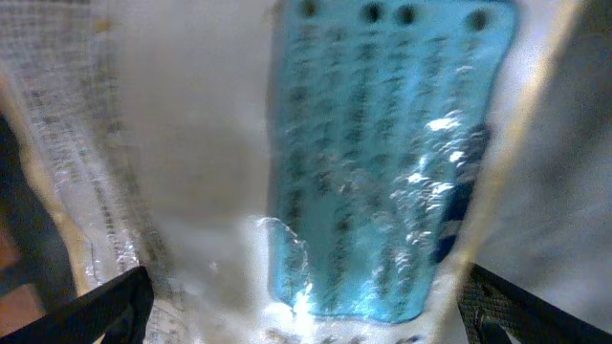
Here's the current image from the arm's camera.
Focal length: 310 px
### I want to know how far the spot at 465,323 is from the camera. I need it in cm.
9.1cm

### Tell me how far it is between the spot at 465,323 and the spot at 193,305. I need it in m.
0.077m

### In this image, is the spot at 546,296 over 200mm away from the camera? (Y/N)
N

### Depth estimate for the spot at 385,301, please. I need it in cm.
6.3cm

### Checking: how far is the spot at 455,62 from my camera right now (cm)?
4.5cm

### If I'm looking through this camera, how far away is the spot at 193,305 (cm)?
7.6cm

